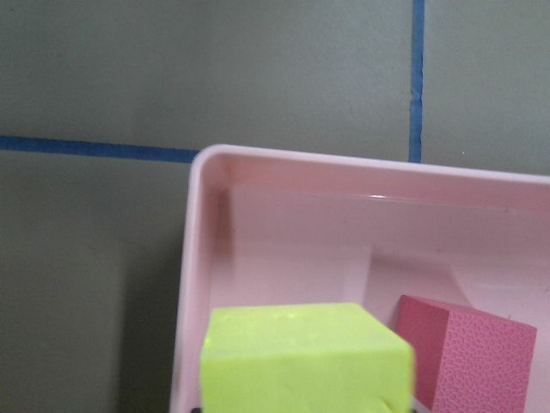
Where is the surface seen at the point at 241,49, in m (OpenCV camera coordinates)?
(-0.025, -0.119, 0.300)

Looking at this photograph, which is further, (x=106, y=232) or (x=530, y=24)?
(x=530, y=24)

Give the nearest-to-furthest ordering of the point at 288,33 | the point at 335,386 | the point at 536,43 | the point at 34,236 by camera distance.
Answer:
1. the point at 335,386
2. the point at 34,236
3. the point at 288,33
4. the point at 536,43

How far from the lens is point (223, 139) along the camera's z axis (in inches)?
11.60

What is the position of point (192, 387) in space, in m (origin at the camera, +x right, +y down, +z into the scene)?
(-0.046, 0.099, 0.221)

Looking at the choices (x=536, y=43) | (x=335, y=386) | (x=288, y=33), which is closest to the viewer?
(x=335, y=386)

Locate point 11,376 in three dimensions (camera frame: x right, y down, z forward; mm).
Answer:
(-179, 114, 270)

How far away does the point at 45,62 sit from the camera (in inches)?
11.07

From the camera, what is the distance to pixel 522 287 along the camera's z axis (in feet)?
1.037

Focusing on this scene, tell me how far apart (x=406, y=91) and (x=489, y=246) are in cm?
13.8

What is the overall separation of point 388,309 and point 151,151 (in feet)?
0.691

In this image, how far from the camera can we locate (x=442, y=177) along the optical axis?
0.704 ft

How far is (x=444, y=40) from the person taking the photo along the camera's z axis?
1.050 feet

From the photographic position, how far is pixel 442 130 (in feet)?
1.038

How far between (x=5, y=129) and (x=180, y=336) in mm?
204

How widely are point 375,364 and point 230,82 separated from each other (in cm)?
23.0

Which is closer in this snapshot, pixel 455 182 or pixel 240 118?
pixel 455 182

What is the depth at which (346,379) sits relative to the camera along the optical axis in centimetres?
13.1

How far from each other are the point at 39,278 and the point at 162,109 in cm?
14.5

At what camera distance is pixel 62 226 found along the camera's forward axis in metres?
0.278

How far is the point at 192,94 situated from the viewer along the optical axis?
0.293 m

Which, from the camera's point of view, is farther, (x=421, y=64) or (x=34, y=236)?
(x=421, y=64)

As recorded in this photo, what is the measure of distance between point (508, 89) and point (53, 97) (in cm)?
34.9
